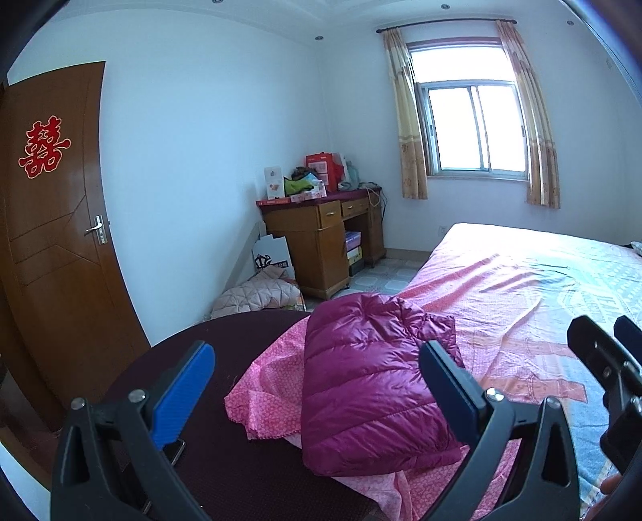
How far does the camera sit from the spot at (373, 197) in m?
2.29m

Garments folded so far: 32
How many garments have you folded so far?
32 garments

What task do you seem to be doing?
I seem to be handling or folding the purple quilted item on the bed.

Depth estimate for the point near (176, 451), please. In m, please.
0.23m

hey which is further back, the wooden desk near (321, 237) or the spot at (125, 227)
The wooden desk near (321, 237)

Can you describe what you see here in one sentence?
A bedroom with a bed, a puffy quilted purple item lying at its near end, a cluttered wooden desk in the corner, a curtained window and a brown door with a red decoration.

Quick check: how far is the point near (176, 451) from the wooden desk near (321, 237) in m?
1.62m

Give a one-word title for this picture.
Bedroom

